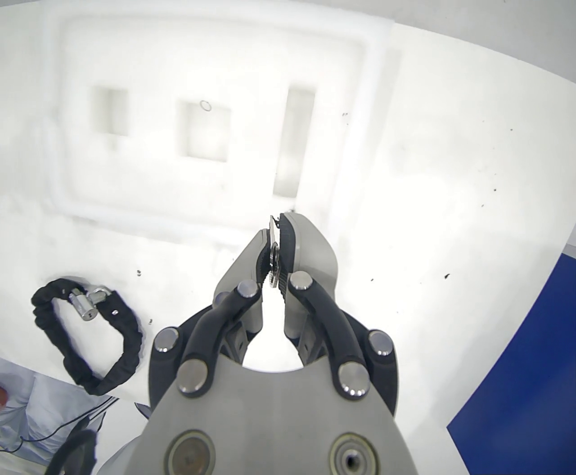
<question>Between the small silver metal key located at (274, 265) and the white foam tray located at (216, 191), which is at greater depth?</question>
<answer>white foam tray</answer>
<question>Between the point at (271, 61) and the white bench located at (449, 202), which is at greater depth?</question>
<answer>white bench located at (449, 202)</answer>
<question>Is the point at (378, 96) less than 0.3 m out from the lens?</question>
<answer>yes</answer>
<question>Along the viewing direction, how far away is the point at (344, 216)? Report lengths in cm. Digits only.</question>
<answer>24.5</answer>
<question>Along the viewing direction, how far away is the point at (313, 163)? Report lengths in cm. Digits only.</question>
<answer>20.8</answer>
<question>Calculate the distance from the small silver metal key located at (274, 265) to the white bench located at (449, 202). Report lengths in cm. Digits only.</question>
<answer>23.6</answer>
